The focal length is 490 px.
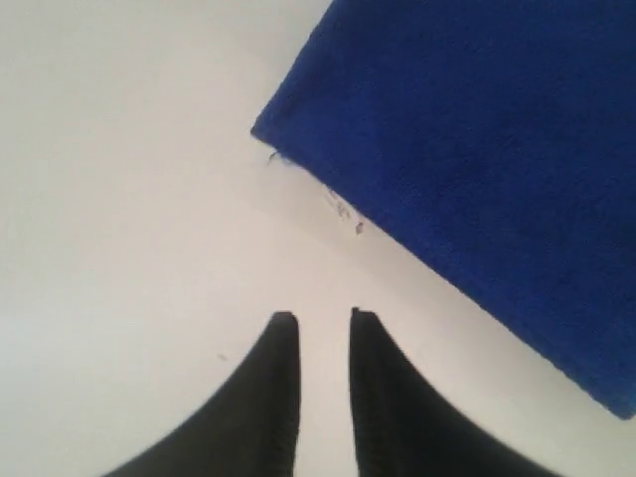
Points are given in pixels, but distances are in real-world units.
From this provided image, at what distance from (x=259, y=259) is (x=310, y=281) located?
0.03 m

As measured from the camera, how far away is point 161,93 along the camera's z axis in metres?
0.27

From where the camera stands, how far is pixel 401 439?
0.07 metres

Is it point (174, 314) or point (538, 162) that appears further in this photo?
point (174, 314)

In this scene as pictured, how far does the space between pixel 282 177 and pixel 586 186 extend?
130mm

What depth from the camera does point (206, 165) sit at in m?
0.26

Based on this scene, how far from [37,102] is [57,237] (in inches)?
3.43

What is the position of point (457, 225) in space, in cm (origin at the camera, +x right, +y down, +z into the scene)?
(5.4, 0.3, 18.6)

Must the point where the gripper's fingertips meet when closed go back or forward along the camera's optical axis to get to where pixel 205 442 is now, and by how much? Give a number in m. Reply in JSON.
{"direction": "back", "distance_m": 0.053}

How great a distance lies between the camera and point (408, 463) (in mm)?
61

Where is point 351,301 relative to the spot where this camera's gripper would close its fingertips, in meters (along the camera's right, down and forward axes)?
(0.014, 0.007, 0.104)

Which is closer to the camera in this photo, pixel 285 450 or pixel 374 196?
pixel 285 450

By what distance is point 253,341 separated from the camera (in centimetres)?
24.6

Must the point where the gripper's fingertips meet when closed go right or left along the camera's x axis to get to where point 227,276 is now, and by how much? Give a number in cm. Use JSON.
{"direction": "left", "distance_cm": 4.8}

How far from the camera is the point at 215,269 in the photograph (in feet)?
0.84

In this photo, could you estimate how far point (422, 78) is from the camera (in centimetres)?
19.0

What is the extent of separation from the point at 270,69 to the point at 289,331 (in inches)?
6.70

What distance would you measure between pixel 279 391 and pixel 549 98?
0.480ft

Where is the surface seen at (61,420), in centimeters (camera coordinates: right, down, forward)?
(-15.7, 12.6, 30.4)

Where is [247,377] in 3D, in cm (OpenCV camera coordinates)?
(-1.2, 2.8, 8.5)

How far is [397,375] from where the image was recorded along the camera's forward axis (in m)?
0.09

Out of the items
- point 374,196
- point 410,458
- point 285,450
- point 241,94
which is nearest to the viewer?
point 410,458

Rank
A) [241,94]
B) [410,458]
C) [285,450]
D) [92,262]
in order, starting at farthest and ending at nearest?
1. [92,262]
2. [241,94]
3. [285,450]
4. [410,458]

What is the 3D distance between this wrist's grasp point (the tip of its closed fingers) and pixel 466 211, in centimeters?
9.2

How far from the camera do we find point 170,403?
0.27 m

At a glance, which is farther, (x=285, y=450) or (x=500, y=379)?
(x=500, y=379)

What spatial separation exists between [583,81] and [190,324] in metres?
0.21
